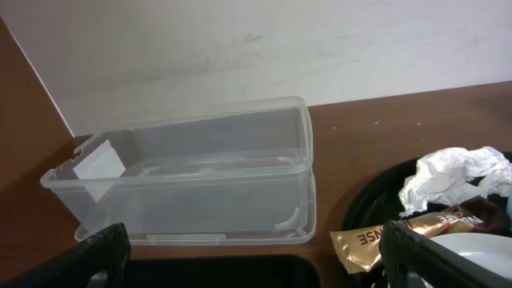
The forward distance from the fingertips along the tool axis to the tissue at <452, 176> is 192 millimeters.
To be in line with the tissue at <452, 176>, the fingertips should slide 237 millimeters right.
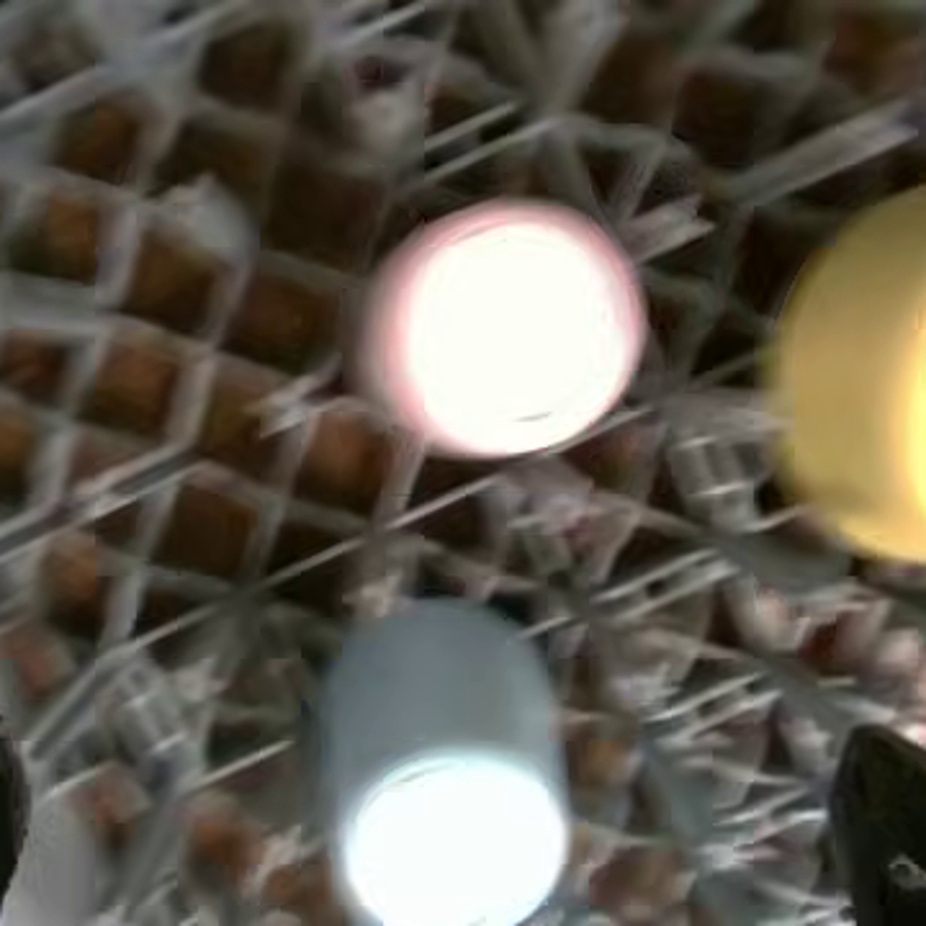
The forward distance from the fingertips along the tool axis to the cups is 114 millimeters.
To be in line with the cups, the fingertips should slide 20 millimeters right.
